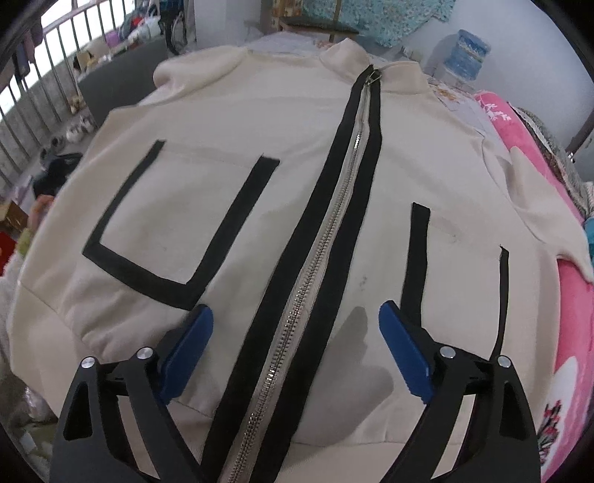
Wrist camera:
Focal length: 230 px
distance the spot at [183, 346] and the cream zip-up jacket near [230, 208]
I need it in millimetres. No need to be exact. Digits only.
99
Find the distance between the spot at [156, 385] and the camera. I need it in millimetres. No need to be exact. Digits only.
56
Which of the spot at [438, 232] and the spot at [430, 117] is at the greater distance from the camera?
spot at [430, 117]
Report the depth value at the cream zip-up jacket near [230, 208]. I need it in millimetres. No need to be exact. Digits only.
151
Which is further off, the black-edged zipper near [319, 260] or the spot at [427, 372]?
black-edged zipper near [319, 260]
Compare the spot at [183, 346] with the spot at [433, 201]: which one is closer to the camera?
spot at [183, 346]
